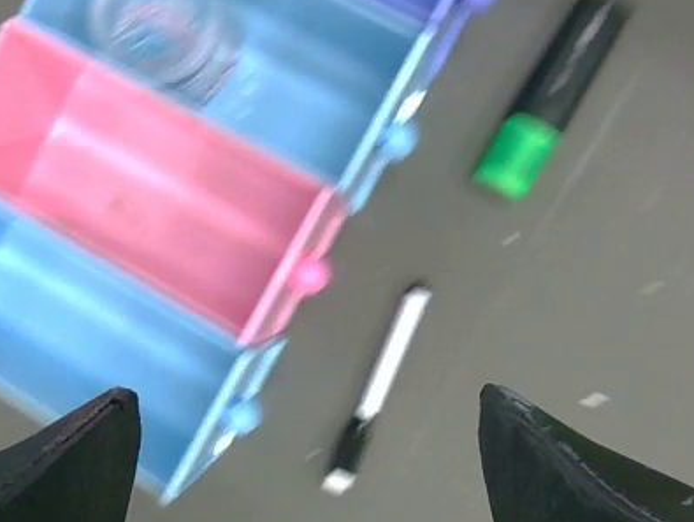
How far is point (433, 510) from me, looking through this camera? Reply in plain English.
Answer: Point (433, 510) sits about 345 millimeters away.
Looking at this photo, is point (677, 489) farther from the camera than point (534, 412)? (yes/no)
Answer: No
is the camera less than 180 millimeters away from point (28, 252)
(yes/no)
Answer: No
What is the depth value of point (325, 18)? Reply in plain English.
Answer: That's 323 millimeters.
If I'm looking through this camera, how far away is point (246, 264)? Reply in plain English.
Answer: It's roughly 358 millimeters from the lens.
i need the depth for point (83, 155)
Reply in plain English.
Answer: 368 millimeters.
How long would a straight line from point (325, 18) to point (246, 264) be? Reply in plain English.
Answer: That's roughly 125 millimeters.
